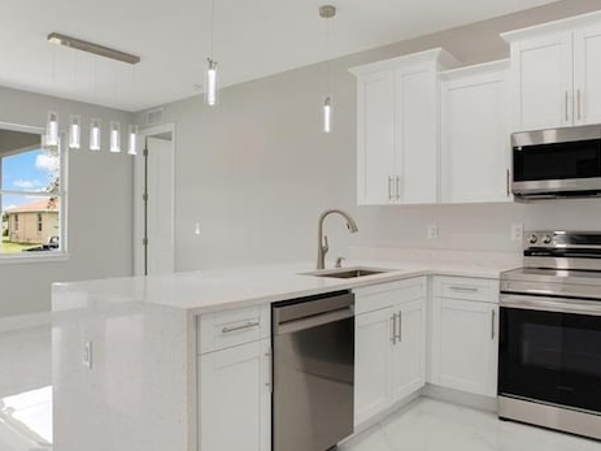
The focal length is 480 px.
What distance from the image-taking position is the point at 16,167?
5870 mm

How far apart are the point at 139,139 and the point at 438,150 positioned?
4.51 m

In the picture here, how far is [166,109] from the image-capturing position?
6.35 m

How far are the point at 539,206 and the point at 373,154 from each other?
1262 millimetres

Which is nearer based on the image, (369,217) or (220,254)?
(369,217)

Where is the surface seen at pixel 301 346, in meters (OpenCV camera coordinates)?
(0.01, 0.55, 2.21)

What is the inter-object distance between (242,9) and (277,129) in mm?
1611

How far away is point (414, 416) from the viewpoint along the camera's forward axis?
3.02 meters

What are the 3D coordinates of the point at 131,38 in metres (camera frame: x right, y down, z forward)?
(-1.41, -1.57, 4.11)

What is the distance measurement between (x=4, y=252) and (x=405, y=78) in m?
4.92

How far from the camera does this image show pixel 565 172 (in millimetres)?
2881

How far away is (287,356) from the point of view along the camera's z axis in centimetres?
215

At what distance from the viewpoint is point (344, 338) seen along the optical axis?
2463mm

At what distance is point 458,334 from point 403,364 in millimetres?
446

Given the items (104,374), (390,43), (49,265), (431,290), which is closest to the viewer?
(104,374)

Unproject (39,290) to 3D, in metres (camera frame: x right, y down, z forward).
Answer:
(-3.12, 0.78, 5.91)

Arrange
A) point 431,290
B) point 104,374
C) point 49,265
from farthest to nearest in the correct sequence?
point 49,265
point 431,290
point 104,374

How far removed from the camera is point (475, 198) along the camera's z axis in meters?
3.35

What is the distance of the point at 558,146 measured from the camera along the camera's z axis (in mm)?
2907

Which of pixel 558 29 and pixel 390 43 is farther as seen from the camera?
pixel 390 43

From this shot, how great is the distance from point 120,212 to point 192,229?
1361mm

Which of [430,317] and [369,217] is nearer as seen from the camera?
[430,317]

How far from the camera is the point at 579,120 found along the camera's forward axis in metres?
2.84
